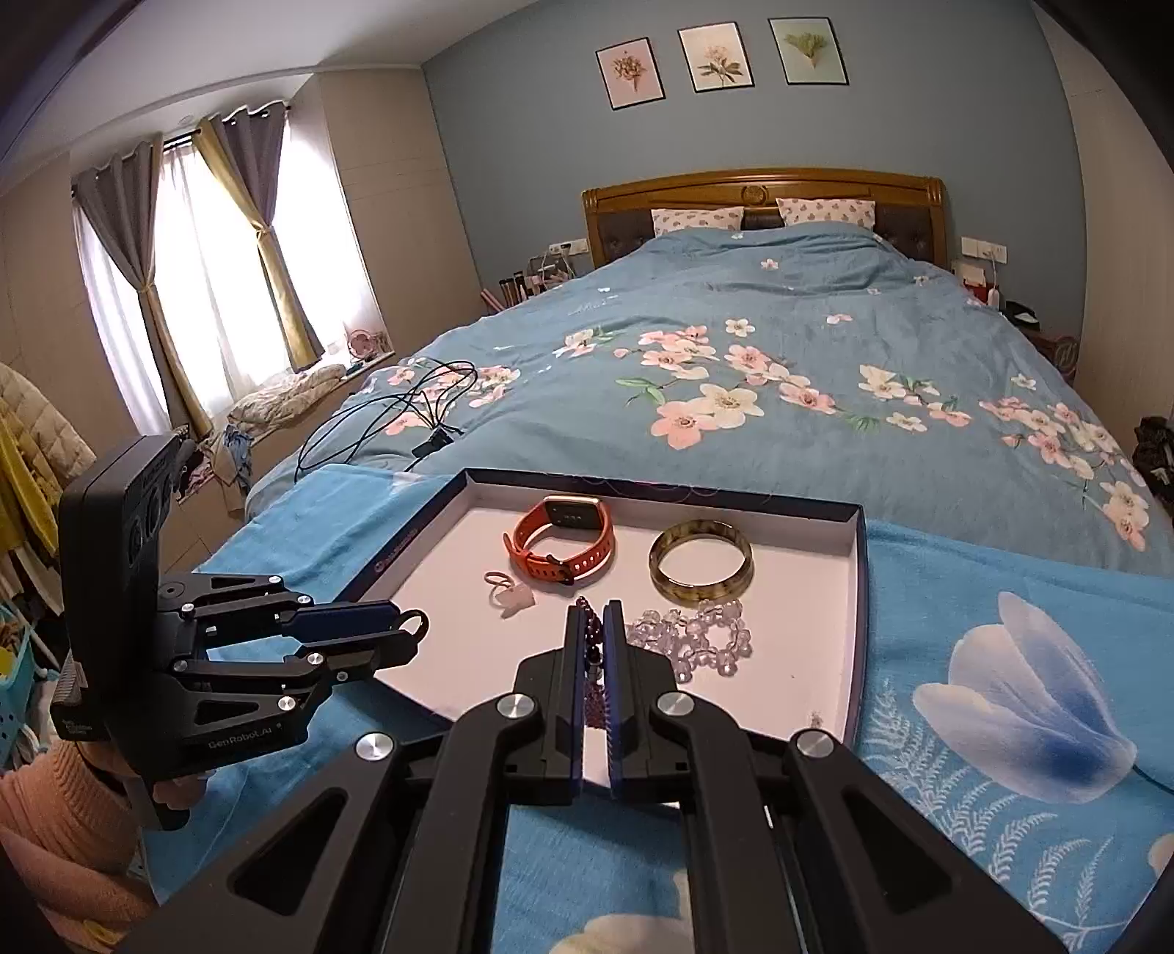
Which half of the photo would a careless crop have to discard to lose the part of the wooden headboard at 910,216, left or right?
right
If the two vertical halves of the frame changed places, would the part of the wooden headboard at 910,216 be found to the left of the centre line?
yes
